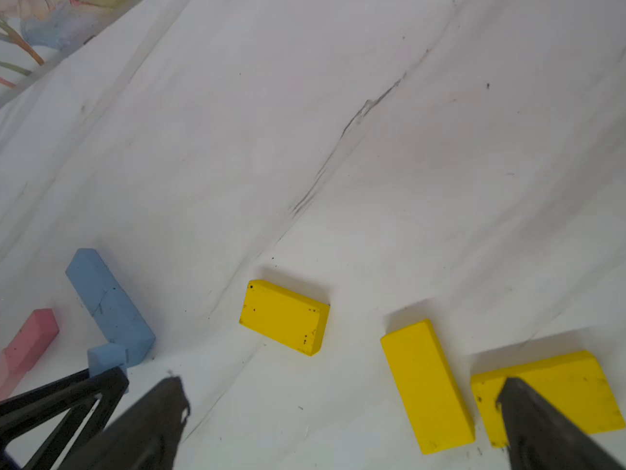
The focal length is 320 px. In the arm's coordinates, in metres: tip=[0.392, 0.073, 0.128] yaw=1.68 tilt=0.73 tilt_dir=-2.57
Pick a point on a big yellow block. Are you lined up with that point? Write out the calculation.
Big yellow block: pixel (286, 316)
Where the gripper would land if lowered straight down: (406, 340)
Error right in the image ≈ -0.082 m
Error up in the image ≈ 0.009 m
Image right, in the arm's axes = (cos(yaw), sin(yaw)) = (cos(1.68), sin(1.68)) = (-0.109, 0.994)
Image up, in the arm's axes = (-sin(yaw), cos(yaw)) = (-0.994, -0.109)
Move = error right × image right + error up × image up = -0.082 × (-0.109, 0.994) + 0.009 × (-0.994, -0.109) = (0.000, -0.082) m
New position = tip + move = (0.392, 0.073) + (0.000, -0.082) = (0.392, -0.009) m
Distance to move = √(0.000² + (-0.082)²) = 0.082 m
Lined up (within 0.02 m)? 0.082 ≥ 0.02, so no
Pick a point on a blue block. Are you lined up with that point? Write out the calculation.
Blue block: pixel (106, 300)
Where the gripper would land if lowered straight down: (406, 340)
Error right in the image ≈ -0.266 m
Error up in the image ≈ 0.013 m
Image right, in the arm's axes = (cos(yaw), sin(yaw)) = (cos(1.68), sin(1.68)) = (-0.109, 0.994)
Image up, in the arm's axes = (-sin(yaw), cos(yaw)) = (-0.994, -0.109)
Move = error right × image right + error up × image up = -0.266 × (-0.109, 0.994) + 0.013 × (-0.994, -0.109) = (0.016, -0.266) m
New position = tip + move = (0.392, 0.073) + (0.016, -0.266) = (0.408, -0.193) m
Distance to move = √(0.016² + (-0.266)²) = 0.266 m
Lined up (within 0.02 m)? 0.266 ≥ 0.02, so no
